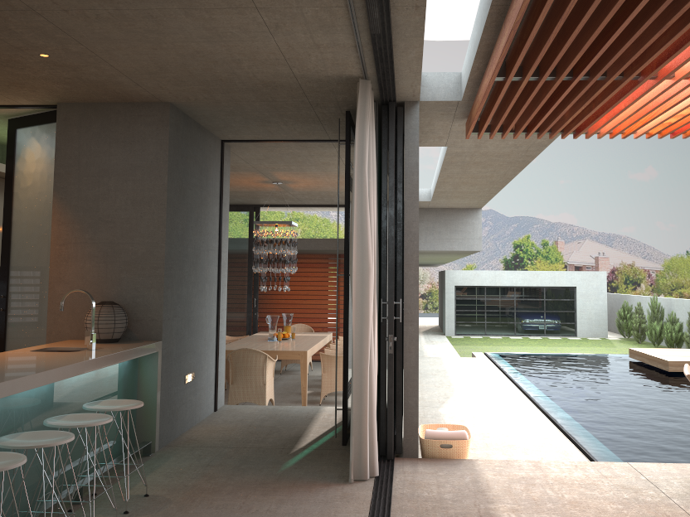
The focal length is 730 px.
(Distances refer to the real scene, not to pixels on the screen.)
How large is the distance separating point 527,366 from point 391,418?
9.56 meters

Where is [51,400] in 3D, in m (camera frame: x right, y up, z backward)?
(-1.84, -0.89, -4.74)

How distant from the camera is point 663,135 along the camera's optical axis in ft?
21.5

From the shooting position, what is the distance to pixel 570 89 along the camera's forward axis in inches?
195

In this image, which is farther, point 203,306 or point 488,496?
point 203,306

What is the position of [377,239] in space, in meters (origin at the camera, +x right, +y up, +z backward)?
(0.27, 0.16, -6.09)

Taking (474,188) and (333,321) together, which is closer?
(474,188)

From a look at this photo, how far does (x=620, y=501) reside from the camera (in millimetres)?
4909

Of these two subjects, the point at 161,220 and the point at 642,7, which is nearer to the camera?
the point at 642,7

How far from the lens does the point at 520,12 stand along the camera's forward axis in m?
3.52

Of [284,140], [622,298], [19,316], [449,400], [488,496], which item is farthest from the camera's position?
[622,298]

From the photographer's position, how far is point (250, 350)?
9.16 m

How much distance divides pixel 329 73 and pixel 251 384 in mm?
4969

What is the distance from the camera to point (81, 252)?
6.37 meters

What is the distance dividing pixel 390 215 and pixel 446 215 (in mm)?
9934

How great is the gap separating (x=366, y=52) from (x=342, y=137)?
305cm

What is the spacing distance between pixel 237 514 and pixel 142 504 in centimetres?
67

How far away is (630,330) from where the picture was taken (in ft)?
96.5

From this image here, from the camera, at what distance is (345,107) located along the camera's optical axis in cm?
643

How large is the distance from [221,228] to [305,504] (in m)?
3.95

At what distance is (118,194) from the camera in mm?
6356

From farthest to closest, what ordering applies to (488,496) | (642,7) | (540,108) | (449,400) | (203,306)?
(449,400), (203,306), (540,108), (488,496), (642,7)

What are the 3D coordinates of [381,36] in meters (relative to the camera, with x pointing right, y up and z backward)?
(0.22, 1.35, -4.35)
